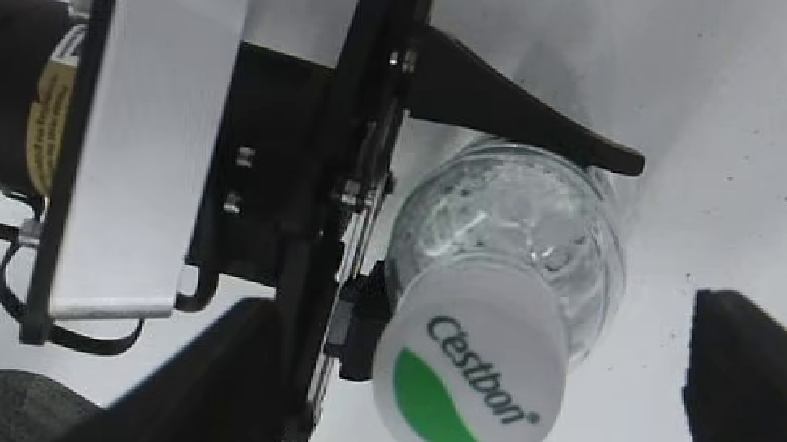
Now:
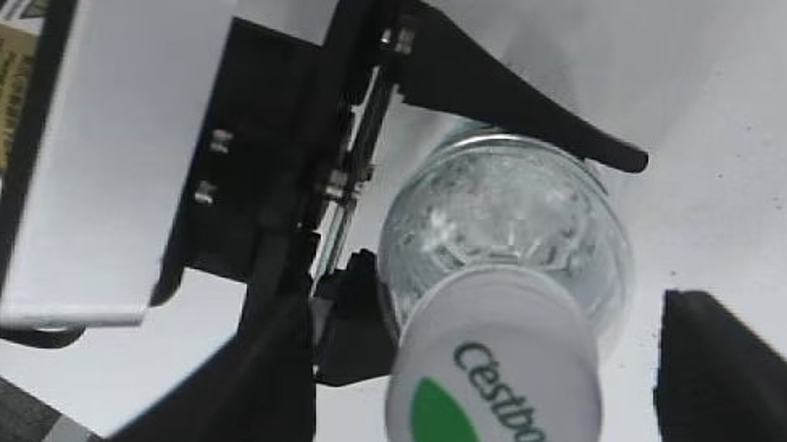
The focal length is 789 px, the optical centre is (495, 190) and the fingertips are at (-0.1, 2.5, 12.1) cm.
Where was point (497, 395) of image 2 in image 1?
[467, 362]
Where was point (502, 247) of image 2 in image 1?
[492, 244]
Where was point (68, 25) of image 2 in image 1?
[100, 57]
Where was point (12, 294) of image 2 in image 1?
[59, 289]
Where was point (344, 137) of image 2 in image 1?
[360, 151]
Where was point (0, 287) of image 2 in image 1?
[50, 284]
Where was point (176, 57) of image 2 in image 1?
[191, 79]
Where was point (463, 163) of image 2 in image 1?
[465, 171]
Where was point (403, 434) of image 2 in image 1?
[388, 399]
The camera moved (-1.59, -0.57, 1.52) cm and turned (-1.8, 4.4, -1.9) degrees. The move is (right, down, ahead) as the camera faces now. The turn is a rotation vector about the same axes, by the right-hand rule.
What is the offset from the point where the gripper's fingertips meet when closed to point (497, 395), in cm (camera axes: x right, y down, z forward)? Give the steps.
Same point in image 1: (467, 362)
Lens distortion: small
With the camera's turn undone = (467, 362) rotated by (1.8, -4.4, 1.9) degrees = (401, 335)
Disparity in x = 401 − 497 = -96 px
Pixels from centre = 401 − 495 = -94 px
Depth = (focal length × move right − pixels from centre × move ahead) ÷ disparity = (789 × (-1.59) − (-94) × 1.52) ÷ (-96) = (-1254.51 − (-142.88)) ÷ (-96) = -1111.63 ÷ (-96) = 11.6 cm
Right of the camera = (x − centre x) × depth ÷ focal length = (497 − 495) × 11.6 ÷ 789 = 0.0 cm
Down from the camera = (y − centre y) × depth ÷ focal length = (395 − 190) × 11.6 ÷ 789 = 3.0 cm
From the fingertips = (right, down, depth) − fingertips = (0.0, 3.0, 11.6) − (-0.1, 2.5, 12.1) = (0.1, 0.5, -0.5) cm
Is that point where the fingertips would close? yes
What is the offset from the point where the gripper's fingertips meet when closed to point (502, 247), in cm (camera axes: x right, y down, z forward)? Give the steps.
Same point in image 1: (492, 244)
Lens distortion: small
With the camera's turn undone = (492, 244) rotated by (1.8, -4.4, 1.9) degrees = (430, 218)
Disparity in x = 430 − 502 = -72 px
Pixels from centre = 430 − 495 = -65 px
Depth = (focal length × move right − pixels from centre × move ahead) ÷ disparity = (789 × (-1.59) − (-65) × 1.52) ÷ (-72) = (-1254.51 − (-98.8)) ÷ (-72) = -1155.71 ÷ (-72) = 16.1 cm
Right of the camera = (x − centre x) × depth ÷ focal length = (502 − 495) × 16.1 ÷ 789 = 0.1 cm
Down from the camera = (y − centre y) × depth ÷ focal length = (247 − 190) × 16.1 ÷ 789 = 1.2 cm
From the fingertips = (right, down, depth) − fingertips = (0.1, 1.2, 16.1) − (-0.1, 2.5, 12.1) = (0.2, -1.3, 4.0) cm
Is that point where the fingertips would close? no
